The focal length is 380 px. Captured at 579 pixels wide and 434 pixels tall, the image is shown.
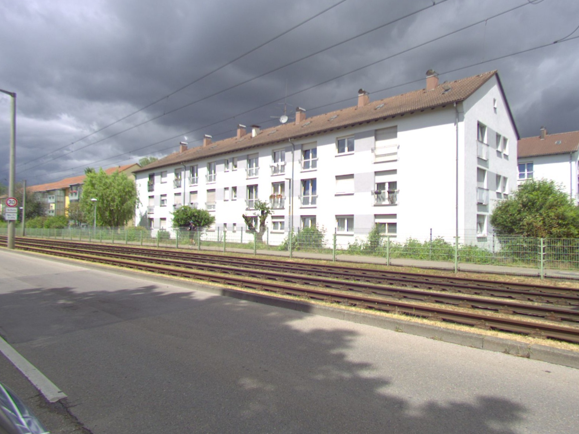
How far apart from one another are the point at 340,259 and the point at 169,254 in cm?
1078

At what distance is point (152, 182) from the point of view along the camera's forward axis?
48.1 meters

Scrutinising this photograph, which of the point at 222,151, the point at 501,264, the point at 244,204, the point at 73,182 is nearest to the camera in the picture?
the point at 501,264

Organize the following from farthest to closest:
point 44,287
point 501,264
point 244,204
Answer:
point 244,204 > point 501,264 > point 44,287

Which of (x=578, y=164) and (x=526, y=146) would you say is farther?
(x=526, y=146)

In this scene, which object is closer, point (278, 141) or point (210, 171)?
point (278, 141)

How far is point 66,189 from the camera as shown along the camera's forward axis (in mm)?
73315

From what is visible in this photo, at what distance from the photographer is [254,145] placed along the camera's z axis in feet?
108

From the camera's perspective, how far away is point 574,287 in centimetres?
934

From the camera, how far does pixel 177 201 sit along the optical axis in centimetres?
4380

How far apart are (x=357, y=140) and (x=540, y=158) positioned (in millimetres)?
31334

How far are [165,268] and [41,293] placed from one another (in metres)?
6.15

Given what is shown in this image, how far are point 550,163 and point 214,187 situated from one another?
3873cm

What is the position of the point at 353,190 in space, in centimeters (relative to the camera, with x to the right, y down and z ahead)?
(447, -177, 2588)

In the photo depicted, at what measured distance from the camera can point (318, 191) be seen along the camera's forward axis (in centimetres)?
2801

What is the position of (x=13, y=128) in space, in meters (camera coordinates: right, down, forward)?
(-17.32, -5.42, 24.57)

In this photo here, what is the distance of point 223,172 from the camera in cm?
3704

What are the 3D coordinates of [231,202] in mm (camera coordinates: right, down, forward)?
(-5513, -1325, 36020)

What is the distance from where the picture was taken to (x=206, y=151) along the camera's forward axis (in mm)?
43351

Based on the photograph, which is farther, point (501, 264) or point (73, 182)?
point (73, 182)

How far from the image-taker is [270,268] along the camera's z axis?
13.8 metres

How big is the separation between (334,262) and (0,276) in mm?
11048

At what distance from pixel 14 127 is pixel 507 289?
28477 mm
